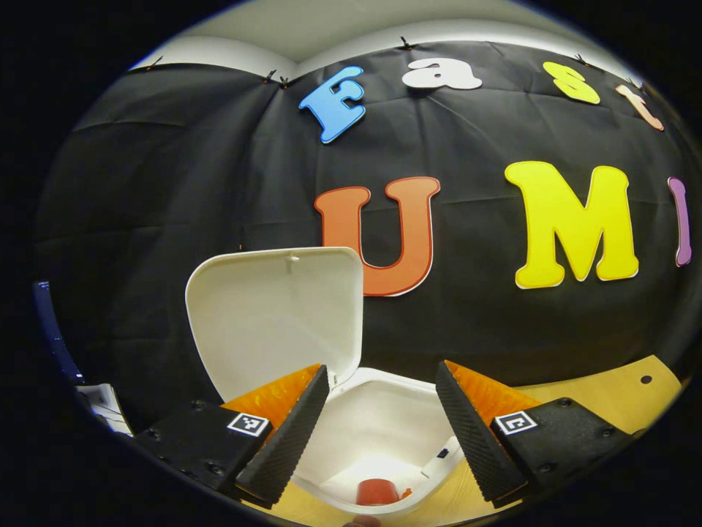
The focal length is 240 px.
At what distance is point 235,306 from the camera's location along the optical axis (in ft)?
0.51

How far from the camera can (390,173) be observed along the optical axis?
49.0cm

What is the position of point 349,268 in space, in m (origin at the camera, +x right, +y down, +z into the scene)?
(-0.001, 0.007, 0.246)

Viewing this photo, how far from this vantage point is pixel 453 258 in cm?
42.3

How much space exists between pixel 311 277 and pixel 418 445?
0.32 metres

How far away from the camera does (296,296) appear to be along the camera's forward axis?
20.1cm

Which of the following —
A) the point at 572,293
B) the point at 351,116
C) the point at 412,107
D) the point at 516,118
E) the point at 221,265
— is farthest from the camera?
the point at 351,116

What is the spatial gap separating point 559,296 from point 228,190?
2.919 feet

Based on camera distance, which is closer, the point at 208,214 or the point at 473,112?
the point at 473,112

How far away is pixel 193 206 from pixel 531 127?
0.88 meters

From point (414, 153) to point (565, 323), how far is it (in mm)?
537

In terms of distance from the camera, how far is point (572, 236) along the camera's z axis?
0.30 meters

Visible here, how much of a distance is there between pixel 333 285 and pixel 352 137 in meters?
0.51

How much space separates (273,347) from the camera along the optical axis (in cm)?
18.5

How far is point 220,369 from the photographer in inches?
5.67

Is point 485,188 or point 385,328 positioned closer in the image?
point 485,188

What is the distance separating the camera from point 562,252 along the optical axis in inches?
12.24

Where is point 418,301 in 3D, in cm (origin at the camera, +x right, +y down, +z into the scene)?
(13.6, 8.9, 45.5)

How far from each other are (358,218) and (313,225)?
0.12 metres

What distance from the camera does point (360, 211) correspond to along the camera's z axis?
0.52m

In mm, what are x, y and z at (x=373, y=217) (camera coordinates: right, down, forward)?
(47, -115, 505)

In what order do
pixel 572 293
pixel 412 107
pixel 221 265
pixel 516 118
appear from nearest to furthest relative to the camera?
pixel 221 265 → pixel 572 293 → pixel 516 118 → pixel 412 107

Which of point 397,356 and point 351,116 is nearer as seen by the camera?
point 397,356
